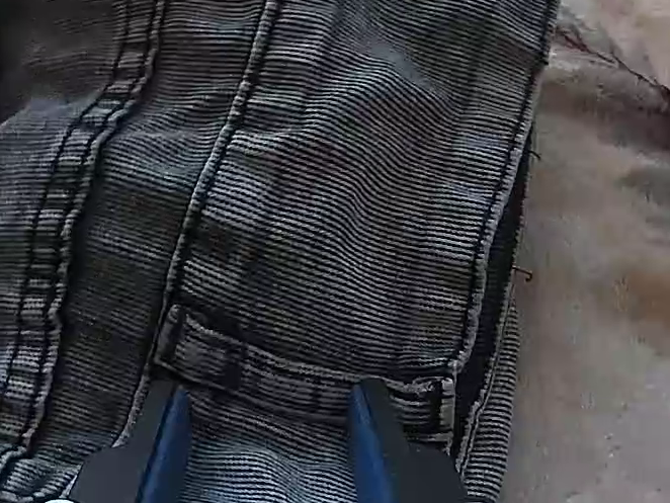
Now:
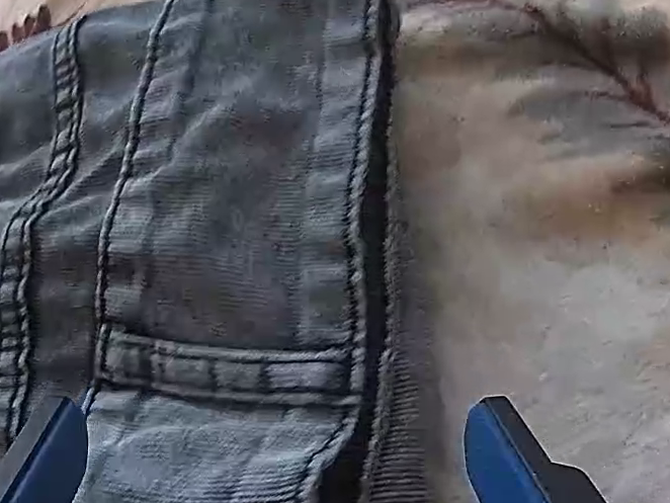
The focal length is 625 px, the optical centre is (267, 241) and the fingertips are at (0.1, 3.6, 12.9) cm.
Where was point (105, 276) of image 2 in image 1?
[190, 244]
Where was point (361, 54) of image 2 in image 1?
[527, 66]
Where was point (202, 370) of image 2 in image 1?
[305, 391]
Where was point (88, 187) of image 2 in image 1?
[183, 121]
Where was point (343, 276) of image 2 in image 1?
[460, 308]
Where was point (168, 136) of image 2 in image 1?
[301, 88]
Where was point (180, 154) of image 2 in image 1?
[319, 120]
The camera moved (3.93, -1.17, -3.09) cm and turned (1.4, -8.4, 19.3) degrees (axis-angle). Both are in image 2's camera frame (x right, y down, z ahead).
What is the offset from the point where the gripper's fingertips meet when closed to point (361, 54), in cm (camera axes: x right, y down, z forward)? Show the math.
In image 1: (527, 66)
Lens distortion: noticeable, but triangulation still works here
With the camera's turn undone = (527, 66) rotated by (-1.4, 8.4, -19.3) degrees = (561, -25)
Disparity in x = 561 − 361 = 200 px
Pixels from centre = 561 − 267 = 294 px
Depth = (focal length × move right − pixels from centre × move ahead) / disparity = (625 × 3.93 − 294 × (-3.09)) / 200 = (2456.25 − (-908.46)) / 200 = 3364.71 / 200 = 16.8 cm
Right of the camera ≈ 2.7 cm
Down from the camera ≈ -5.3 cm
Offset = (right, down, depth) − fingertips = (2.7, -5.3, 16.8) − (0.1, 3.6, 12.9) = (2.6, -8.9, 3.9) cm
Between the fingers? no
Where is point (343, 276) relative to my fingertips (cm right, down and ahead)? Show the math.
In image 1: (460, 308)
Lens distortion: small
With the camera's turn undone = (460, 308) rotated by (-1.4, 8.4, -19.3) degrees = (580, 240)
Disparity in x = 580 − 343 = 237 px
Pixels from centre = 580 − 267 = 313 px
Depth = (focal length × move right − pixels from centre × move ahead) / disparity = (625 × 3.93 − 313 × (-3.09)) / 237 = (2456.25 − (-967.17)) / 237 = 3423.42 / 237 = 14.4 cm
Right of the camera = (x − centre x) × depth / focal length = (343 − 267) × 14.4 / 625 = 1.8 cm
Down from the camera = (y − centre y) × depth / focal length = (276 − 241) × 14.4 / 625 = 0.8 cm
Offset = (right, down, depth) − fingertips = (1.8, 0.8, 14.4) − (0.1, 3.6, 12.9) = (1.7, -2.8, 1.5) cm
Between the fingers? no
